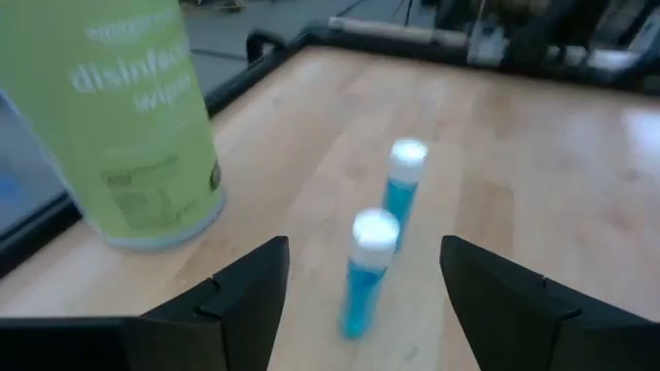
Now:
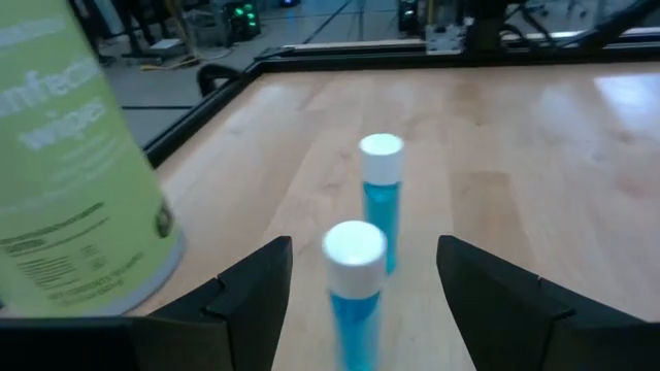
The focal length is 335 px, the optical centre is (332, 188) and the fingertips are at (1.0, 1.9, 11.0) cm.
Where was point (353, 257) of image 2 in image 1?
[372, 240]
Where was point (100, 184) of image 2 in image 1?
[177, 142]
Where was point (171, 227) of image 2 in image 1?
[219, 181]
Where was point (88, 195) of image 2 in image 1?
[166, 147]
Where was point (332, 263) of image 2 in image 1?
[355, 242]
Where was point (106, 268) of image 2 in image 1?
[170, 209]
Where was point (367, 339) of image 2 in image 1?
[370, 300]
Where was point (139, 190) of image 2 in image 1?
[202, 149]
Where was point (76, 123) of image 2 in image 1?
[171, 92]
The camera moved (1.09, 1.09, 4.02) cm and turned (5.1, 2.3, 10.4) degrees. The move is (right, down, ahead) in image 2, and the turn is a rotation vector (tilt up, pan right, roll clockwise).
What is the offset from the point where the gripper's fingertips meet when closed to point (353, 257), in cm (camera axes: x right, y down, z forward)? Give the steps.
In image 1: (372, 240)
Lens distortion: small
With the camera's turn undone = (372, 240) rotated by (-5.1, -2.3, -10.4) degrees = (371, 264)
Disparity in x = 371 − 353 = 18 px
Pixels from centre = 371 − 332 = 39 px
Depth = (focal length × move right − pixels from centre × move ahead) ÷ disparity = (335 × 1.09 − 39 × 4.02) ÷ 18 = (365.15 − 156.78) ÷ 18 = 208.37 ÷ 18 = 11.6 cm
Right of the camera = (x − centre x) × depth ÷ focal length = (353 − 332) × 11.6 ÷ 335 = 0.7 cm
Down from the camera = (y − centre y) × depth ÷ focal length = (257 − 188) × 11.6 ÷ 335 = 2.4 cm
Offset = (right, down, depth) − fingertips = (0.7, 2.4, 11.6) − (1.0, 1.9, 11.0) = (-0.3, 0.5, 0.6) cm
Between the fingers? yes
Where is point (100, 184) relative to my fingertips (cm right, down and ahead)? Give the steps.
In image 1: (177, 142)
Lens distortion: small
With the camera's turn undone = (177, 142) rotated by (-5.1, -2.3, -10.4) degrees = (158, 202)
Disparity in x = 158 − 100 = 58 px
Pixels from centre = 158 − 332 = -174 px
Depth = (focal length × move right − pixels from centre × move ahead) ÷ disparity = (335 × 1.09 − (-174) × 4.02) ÷ 58 = (365.15 − (-699.48)) ÷ 58 = 1064.63 ÷ 58 = 18.4 cm
Right of the camera ≈ -13.0 cm
Down from the camera ≈ -0.2 cm
Offset = (right, down, depth) − fingertips = (-13.0, -0.2, 18.4) − (1.0, 1.9, 11.0) = (-14.0, -2.1, 7.4) cm
Between the fingers? no
